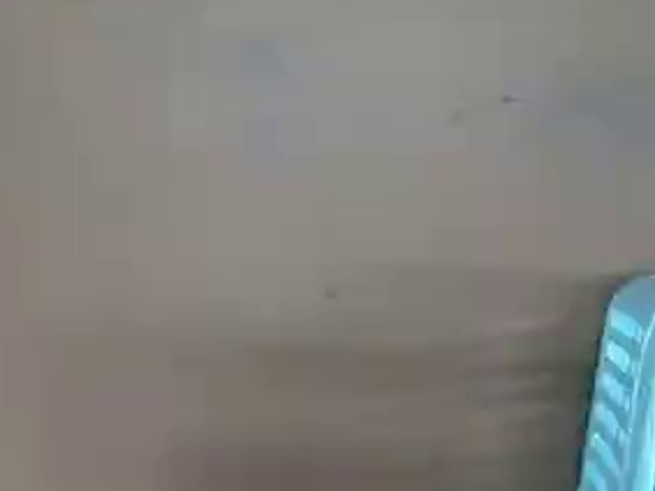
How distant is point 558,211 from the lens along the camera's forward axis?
1.878 feet

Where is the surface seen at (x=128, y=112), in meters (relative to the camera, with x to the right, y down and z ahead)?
(-0.125, -0.083, 0.561)

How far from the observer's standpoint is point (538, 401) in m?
0.58

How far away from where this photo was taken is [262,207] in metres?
0.57

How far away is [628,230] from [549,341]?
0.09 metres

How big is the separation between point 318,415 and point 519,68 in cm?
25.2

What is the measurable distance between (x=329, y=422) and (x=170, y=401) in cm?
10.5

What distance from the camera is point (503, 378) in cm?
58.0

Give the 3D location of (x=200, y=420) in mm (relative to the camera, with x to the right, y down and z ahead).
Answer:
(-84, 115, 578)

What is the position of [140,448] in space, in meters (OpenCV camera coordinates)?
(-0.124, 0.134, 0.578)

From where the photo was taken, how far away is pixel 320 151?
56.6 centimetres

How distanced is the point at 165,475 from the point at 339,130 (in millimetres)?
251

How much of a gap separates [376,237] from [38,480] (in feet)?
0.90

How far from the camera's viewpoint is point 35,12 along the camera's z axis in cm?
55.5

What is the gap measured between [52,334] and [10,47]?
0.18 metres

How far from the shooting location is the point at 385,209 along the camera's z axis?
57.0 centimetres

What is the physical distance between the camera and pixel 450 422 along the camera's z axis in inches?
22.90

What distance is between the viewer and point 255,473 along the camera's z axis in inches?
22.90
